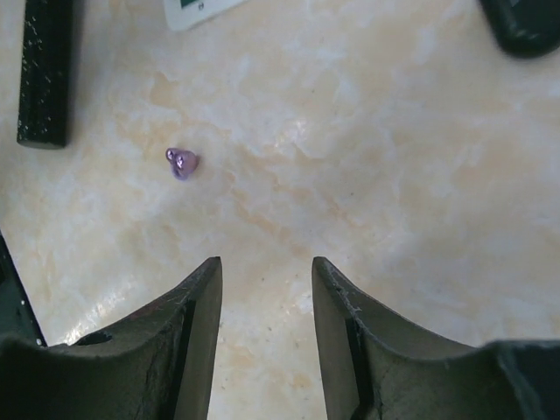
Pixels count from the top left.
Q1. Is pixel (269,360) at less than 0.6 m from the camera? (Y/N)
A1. Y

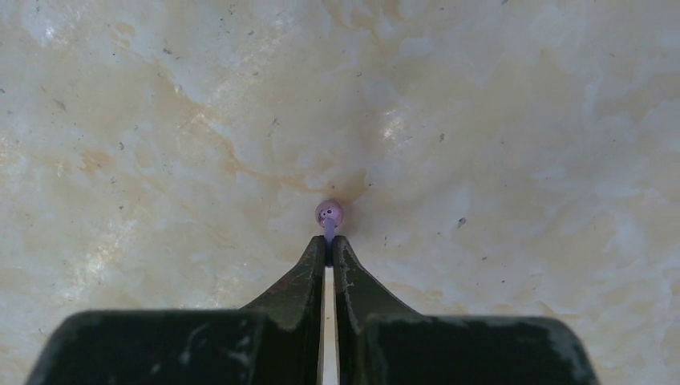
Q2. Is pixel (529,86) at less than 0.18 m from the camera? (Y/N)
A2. Y

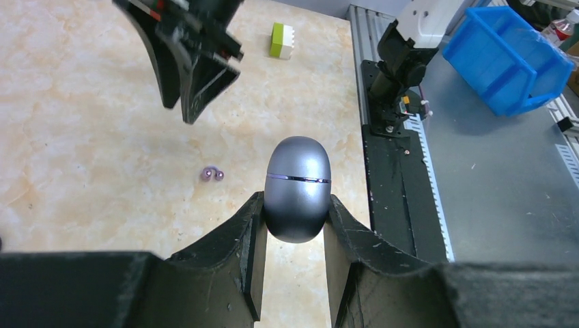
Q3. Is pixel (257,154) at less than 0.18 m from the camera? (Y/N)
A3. N

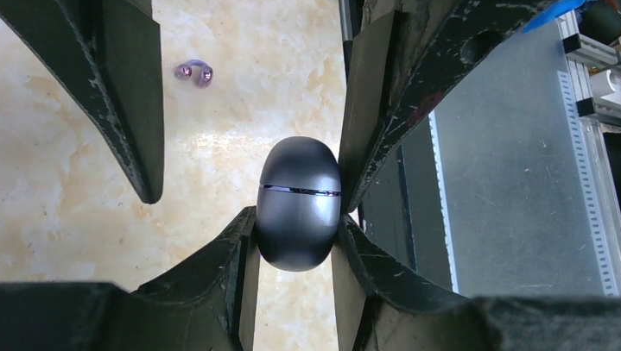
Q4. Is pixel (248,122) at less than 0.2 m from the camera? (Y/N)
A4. N

